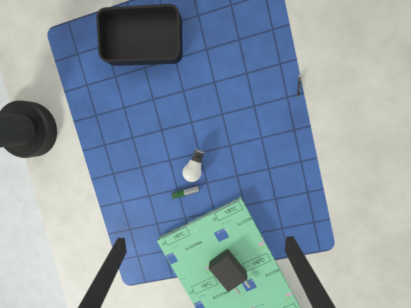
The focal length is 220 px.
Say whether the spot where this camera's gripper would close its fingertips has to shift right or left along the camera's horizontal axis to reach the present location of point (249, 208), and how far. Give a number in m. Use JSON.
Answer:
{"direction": "right", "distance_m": 0.068}

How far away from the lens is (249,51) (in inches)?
12.58

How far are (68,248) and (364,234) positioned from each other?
48.1 centimetres

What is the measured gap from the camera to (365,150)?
321 millimetres

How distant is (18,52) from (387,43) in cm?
54.5

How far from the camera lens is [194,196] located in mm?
353

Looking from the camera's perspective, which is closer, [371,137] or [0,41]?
[371,137]

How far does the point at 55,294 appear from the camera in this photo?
1240 millimetres

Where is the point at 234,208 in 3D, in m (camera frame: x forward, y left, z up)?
(0.334, -0.043, -0.081)

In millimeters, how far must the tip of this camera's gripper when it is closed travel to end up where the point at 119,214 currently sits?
292

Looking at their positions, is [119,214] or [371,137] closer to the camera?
[371,137]

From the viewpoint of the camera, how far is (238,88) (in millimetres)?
327

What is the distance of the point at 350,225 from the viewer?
33.6 cm

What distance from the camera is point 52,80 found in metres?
0.352

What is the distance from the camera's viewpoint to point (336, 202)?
0.334 metres

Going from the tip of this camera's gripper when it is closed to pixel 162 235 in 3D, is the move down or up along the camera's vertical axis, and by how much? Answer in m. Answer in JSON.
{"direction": "down", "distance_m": 0.085}

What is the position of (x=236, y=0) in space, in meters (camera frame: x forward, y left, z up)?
(0.313, -0.044, 0.215)

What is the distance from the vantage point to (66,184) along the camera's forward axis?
0.371 metres

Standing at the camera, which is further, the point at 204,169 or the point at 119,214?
the point at 119,214

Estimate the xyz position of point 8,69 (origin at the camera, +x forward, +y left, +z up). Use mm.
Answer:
(357, 316, 135)

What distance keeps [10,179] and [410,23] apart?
5.272ft

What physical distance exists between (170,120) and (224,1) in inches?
7.27

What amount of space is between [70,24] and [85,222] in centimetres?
31.7

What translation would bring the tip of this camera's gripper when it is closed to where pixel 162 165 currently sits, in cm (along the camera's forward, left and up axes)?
(23.3, 6.8, 2.9)

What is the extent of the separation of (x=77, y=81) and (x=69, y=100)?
0.034 meters
